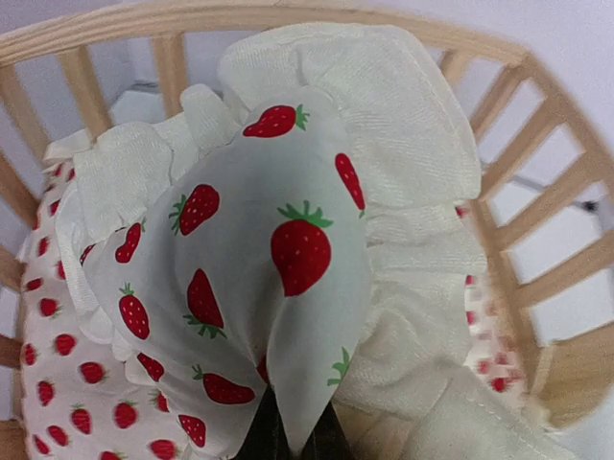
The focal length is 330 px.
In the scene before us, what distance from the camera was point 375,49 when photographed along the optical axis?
9.5 centimetres

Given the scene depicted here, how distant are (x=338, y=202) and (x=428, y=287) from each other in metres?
0.04

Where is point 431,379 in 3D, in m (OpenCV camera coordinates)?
(0.034, 0.040, 0.074)

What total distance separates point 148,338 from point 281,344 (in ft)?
0.23

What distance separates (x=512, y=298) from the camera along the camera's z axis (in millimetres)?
315

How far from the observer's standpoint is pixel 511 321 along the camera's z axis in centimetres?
30.9

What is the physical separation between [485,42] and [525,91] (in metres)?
0.30

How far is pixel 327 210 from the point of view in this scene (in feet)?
0.26

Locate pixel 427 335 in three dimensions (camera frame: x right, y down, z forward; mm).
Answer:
(35, 30, 82)

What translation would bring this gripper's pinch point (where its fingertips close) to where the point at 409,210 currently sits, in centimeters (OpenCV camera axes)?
(3.5, -5.7, 0.4)

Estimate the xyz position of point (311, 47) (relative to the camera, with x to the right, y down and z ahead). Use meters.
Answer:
(0.004, -0.062, 0.102)

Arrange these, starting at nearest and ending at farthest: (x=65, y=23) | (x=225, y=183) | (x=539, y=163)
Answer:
(x=225, y=183), (x=65, y=23), (x=539, y=163)

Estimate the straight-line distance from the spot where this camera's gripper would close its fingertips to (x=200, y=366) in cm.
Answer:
3.3

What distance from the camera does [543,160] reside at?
550 mm

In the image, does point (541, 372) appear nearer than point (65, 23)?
No

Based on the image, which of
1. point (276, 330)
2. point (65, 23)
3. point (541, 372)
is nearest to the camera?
point (276, 330)

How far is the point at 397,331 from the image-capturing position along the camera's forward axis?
8.1cm

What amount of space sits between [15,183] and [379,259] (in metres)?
0.31

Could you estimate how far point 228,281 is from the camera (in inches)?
3.38

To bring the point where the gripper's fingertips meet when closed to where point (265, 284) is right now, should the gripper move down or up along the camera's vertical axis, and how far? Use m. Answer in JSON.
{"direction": "up", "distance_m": 0.039}

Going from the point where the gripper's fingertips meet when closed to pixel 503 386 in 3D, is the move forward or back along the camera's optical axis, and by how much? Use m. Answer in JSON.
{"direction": "forward", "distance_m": 0.130}

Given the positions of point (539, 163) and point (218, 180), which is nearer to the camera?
point (218, 180)

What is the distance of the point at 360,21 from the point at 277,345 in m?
0.24

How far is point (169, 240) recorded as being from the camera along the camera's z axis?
107 mm

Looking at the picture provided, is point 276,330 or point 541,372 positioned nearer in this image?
point 276,330

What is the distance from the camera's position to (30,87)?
32.4cm

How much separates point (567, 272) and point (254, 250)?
12.02 inches
